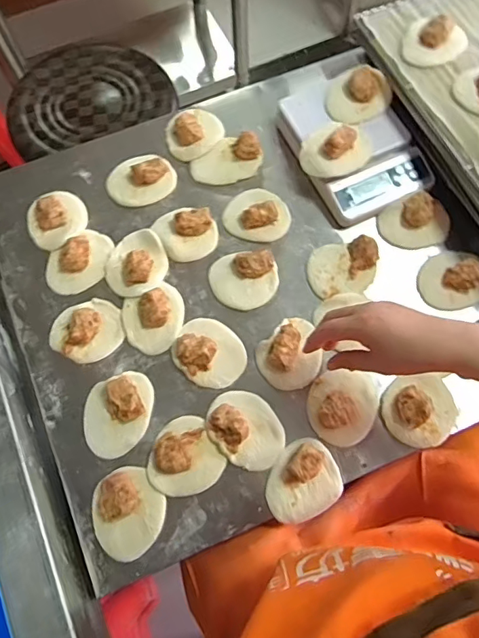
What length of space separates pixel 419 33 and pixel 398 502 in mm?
647

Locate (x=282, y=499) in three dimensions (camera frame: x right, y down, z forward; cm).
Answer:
(5.0, 21.0, 56.6)

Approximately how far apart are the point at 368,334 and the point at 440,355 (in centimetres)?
6.7

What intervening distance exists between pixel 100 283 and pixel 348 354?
35.9cm

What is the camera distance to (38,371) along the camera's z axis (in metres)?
0.64

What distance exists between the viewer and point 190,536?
561 mm

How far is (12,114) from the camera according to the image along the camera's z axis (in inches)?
37.85

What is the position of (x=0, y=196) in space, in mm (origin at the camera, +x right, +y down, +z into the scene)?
(-344, -177, 700)

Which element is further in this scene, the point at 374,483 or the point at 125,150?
the point at 125,150

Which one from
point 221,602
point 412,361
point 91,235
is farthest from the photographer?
point 91,235

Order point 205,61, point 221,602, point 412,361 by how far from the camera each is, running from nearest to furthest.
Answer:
point 412,361 → point 221,602 → point 205,61

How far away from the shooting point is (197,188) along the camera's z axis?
0.73 meters

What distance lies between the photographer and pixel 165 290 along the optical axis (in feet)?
2.17

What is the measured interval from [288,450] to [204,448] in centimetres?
10.1

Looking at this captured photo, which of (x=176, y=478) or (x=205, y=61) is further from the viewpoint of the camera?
(x=205, y=61)

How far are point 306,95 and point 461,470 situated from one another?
1.843 ft

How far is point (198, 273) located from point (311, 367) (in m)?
0.20

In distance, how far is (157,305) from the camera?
2.074 ft

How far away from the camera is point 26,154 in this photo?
0.93 meters

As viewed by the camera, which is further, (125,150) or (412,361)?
(125,150)

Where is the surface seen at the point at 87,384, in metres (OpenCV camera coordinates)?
(-0.194, 0.084, 0.623)

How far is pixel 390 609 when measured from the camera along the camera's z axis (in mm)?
348

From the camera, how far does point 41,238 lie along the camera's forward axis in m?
0.69
